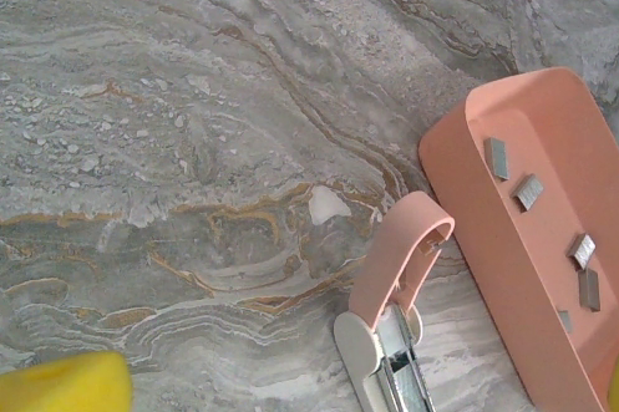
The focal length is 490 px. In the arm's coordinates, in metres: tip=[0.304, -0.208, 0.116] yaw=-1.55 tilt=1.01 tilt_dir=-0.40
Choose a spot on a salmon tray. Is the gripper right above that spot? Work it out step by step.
Salmon tray: at (493, 271)
Going straight down, the gripper lands at: (210, 398)
Error right in the picture ≈ 0.127 m
Error up in the picture ≈ 0.061 m
Picture right, in the arm's axes = (cos(yaw), sin(yaw)) = (cos(-1.55), sin(-1.55)) = (0.021, -1.000)
Picture up, in the arm's axes = (-sin(yaw), cos(yaw)) = (1.000, 0.021)
Move = error right × picture right + error up × picture up = 0.127 × (0.021, -1.000) + 0.061 × (1.000, 0.021) = (0.064, -0.126) m
New position = tip + move = (0.304, -0.208) + (0.064, -0.126) = (0.368, -0.334) m
Length of the move = √(0.064² + (-0.126)²) = 0.141 m
Lined up (within 0.02 m)? 0.141 ≥ 0.02, so no
